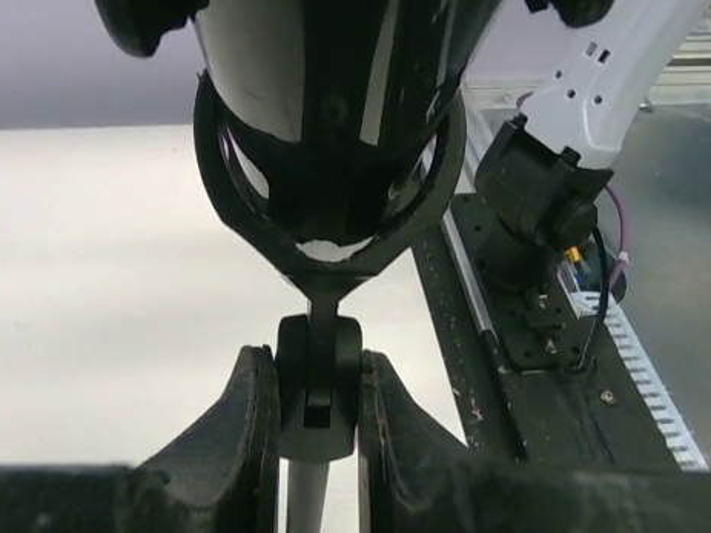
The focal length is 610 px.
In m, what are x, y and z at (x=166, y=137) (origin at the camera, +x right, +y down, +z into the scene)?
(-0.186, -0.127, 0.584)

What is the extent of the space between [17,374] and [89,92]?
1.311ft

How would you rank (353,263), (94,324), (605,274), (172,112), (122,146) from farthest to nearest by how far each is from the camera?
(172,112) > (122,146) > (605,274) > (94,324) > (353,263)

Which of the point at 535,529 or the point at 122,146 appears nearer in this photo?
the point at 535,529

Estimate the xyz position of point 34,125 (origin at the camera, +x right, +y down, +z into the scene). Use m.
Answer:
(-0.388, -0.171, 0.707)

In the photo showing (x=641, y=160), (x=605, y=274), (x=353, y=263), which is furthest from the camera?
(x=641, y=160)

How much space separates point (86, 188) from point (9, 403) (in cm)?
21.0

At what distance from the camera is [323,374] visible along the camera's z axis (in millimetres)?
120

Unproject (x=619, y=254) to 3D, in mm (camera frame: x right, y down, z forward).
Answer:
(230, -11, 534)

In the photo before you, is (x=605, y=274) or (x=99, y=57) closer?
(x=605, y=274)

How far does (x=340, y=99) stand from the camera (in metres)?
0.070

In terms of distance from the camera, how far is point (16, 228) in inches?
19.52

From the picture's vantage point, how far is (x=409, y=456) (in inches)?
2.72

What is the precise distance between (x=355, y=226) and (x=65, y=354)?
0.398 metres

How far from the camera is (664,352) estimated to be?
0.481 m

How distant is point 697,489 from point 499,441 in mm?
423

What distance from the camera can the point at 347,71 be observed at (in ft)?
0.217

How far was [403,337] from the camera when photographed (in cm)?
46.9

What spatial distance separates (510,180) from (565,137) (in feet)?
0.169

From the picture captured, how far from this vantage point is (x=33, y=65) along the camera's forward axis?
66.1 centimetres

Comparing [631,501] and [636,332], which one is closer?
[631,501]

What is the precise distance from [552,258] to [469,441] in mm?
426

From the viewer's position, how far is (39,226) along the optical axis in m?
0.500
